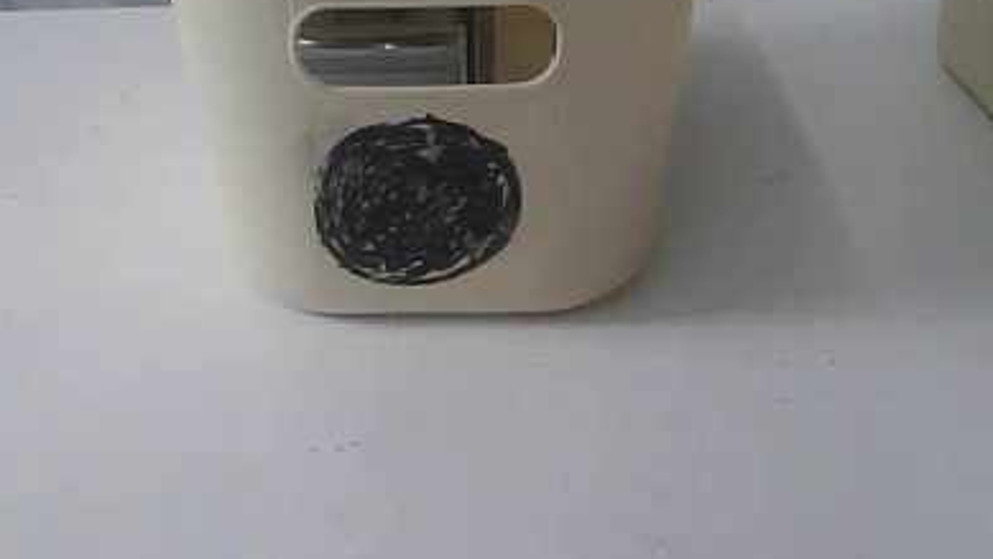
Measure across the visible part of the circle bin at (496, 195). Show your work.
True span ≈ 15.6 cm
Edges: (187, 56), (685, 56)
Span in pixels = 685 - 187 = 498 px
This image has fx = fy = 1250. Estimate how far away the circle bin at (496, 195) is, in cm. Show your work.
Distance from the camera = focal length × true span / span in pixels = 1250 × 15.6 / 498 = 39.2 cm
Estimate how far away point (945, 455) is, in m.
0.374
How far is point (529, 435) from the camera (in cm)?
39.0
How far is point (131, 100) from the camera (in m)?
0.605
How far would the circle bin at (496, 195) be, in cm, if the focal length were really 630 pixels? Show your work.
Distance from the camera = focal length × true span / span in pixels = 630 × 15.6 / 498 = 19.7 cm
